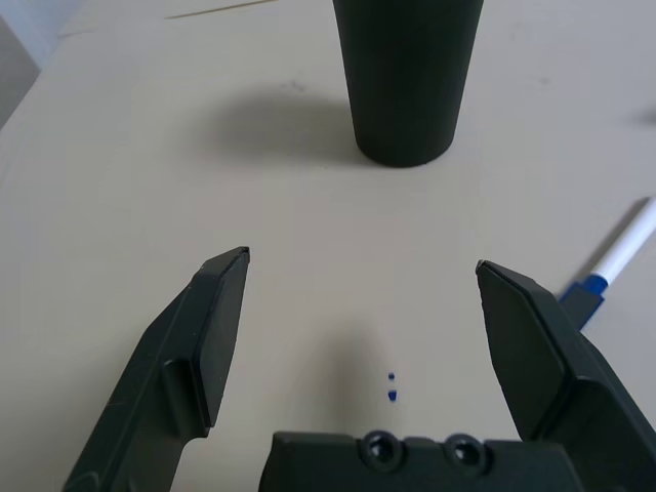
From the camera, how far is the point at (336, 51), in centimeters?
32.5
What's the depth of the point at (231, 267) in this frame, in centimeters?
10.7
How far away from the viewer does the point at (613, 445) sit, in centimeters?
7.2
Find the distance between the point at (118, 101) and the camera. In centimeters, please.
33.1
